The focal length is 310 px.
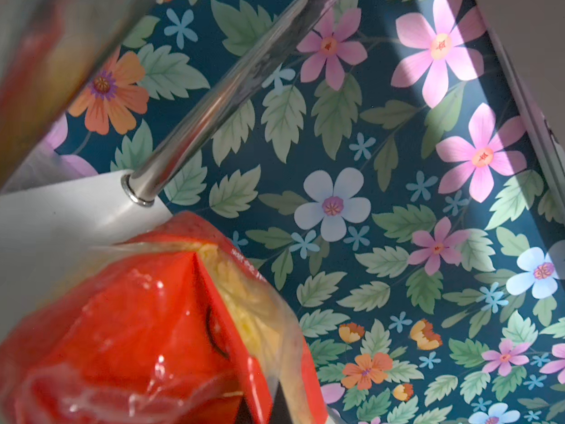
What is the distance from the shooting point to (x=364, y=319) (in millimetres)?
434

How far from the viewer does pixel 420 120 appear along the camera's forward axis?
1.078 feet

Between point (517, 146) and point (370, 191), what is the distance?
6.28 inches

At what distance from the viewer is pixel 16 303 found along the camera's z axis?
0.126 metres

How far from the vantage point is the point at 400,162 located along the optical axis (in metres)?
0.346

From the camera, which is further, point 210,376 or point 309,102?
point 309,102

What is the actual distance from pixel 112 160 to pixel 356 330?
37.7cm

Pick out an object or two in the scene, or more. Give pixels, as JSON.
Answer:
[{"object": "film", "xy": [130, 348]}]

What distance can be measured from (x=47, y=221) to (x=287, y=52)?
182 mm

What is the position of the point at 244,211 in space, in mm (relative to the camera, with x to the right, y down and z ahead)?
(-47, 0, 354)

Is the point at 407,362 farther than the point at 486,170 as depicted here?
Yes

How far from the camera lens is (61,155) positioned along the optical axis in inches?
12.28

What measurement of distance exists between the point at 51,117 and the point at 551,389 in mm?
732

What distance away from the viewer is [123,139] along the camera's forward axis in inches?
12.26

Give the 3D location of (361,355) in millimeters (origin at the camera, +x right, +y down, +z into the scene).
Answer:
(117, 203, 459)

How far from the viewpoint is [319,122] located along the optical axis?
1.057 feet

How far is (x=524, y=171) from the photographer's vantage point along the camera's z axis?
1.177ft

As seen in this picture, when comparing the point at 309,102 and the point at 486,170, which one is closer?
the point at 309,102
